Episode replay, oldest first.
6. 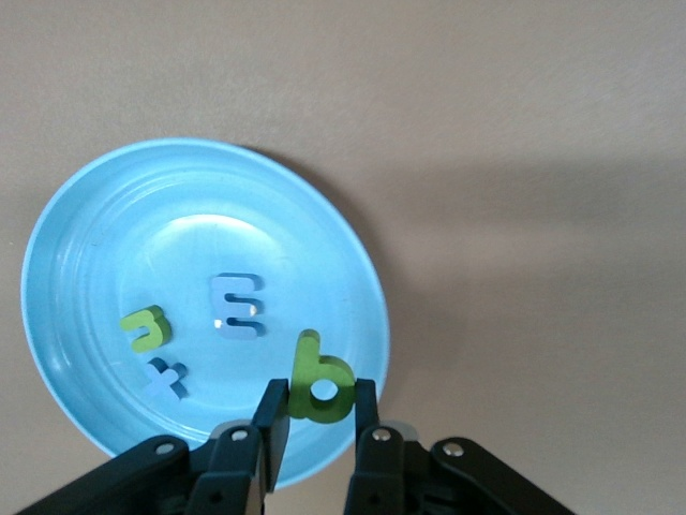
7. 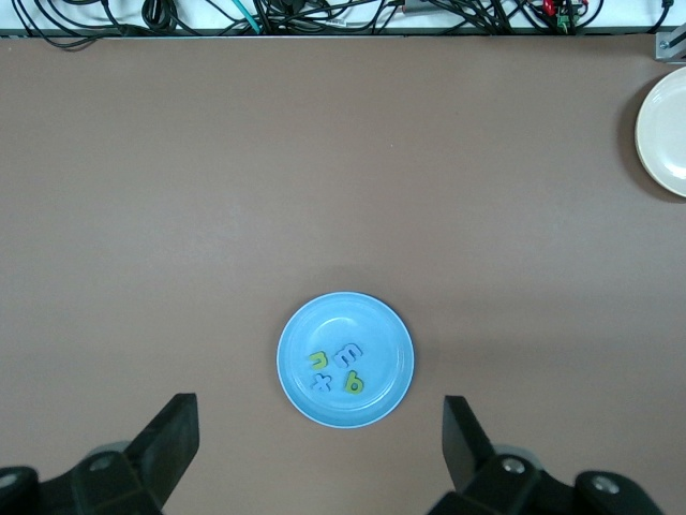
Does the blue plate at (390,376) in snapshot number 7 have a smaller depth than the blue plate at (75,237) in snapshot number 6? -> No
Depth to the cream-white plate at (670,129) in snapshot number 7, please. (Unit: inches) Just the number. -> 24.5
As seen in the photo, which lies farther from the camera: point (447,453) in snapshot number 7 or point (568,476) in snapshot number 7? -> point (568,476) in snapshot number 7
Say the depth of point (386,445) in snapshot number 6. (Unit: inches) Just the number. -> 4.5
